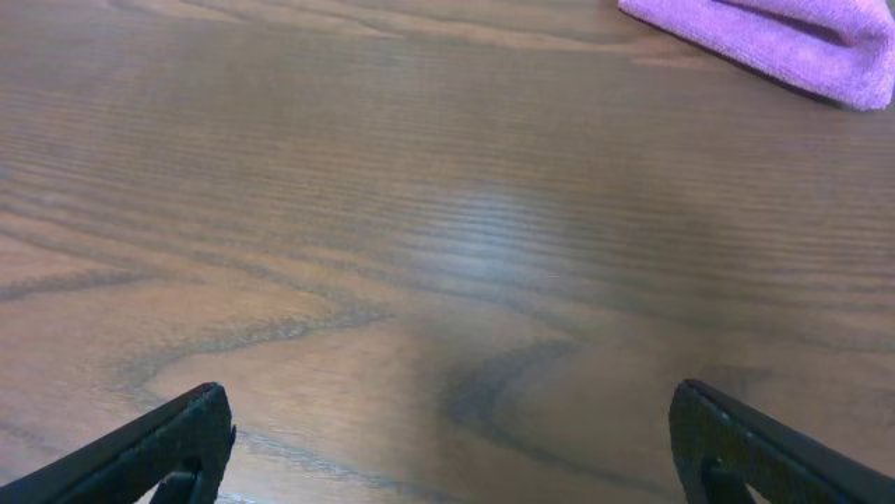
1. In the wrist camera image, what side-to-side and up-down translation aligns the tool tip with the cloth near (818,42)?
7.8 inches to the right, 2.8 inches up
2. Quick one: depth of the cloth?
9.4 inches
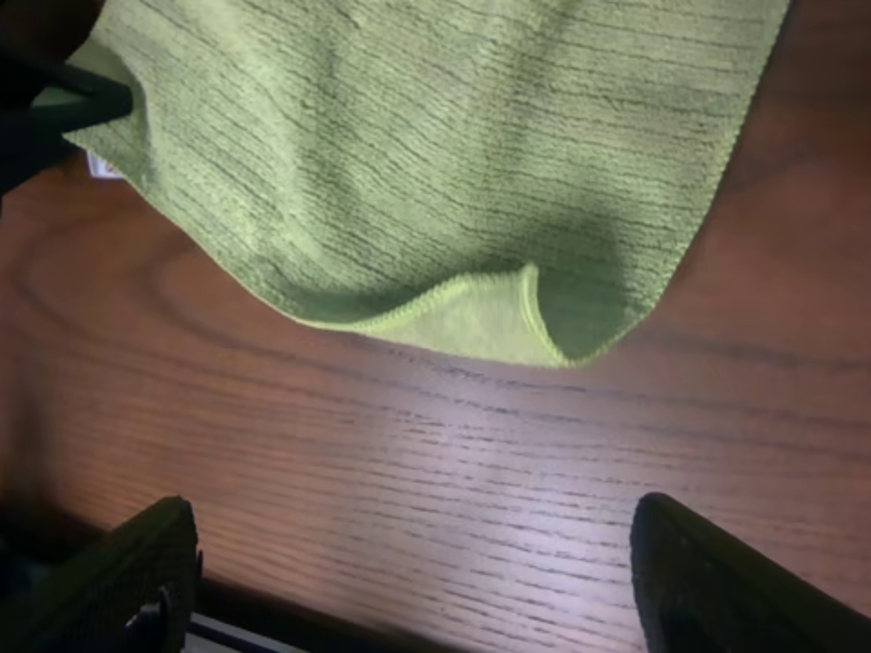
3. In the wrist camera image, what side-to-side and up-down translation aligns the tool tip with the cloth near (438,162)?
0.4 inches to the right, 1.3 inches up
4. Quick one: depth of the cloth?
8.9 inches
